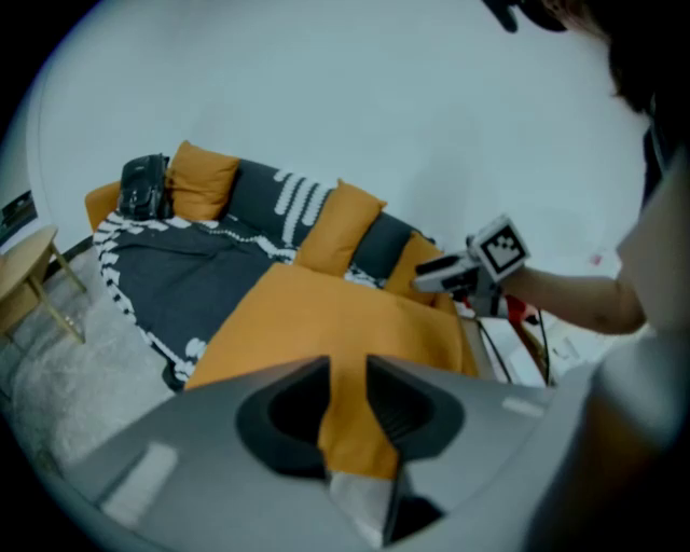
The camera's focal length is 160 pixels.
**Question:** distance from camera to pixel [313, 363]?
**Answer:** Maybe 3.3in.

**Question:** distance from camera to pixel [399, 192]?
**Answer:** Maybe 22.7in.

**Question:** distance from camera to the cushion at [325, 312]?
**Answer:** Maybe 12.5in.

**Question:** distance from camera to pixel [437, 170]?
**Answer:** Maybe 19.6in.

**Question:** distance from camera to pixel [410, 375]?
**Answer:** Maybe 2.7in.

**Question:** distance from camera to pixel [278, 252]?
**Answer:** Maybe 22.6in.

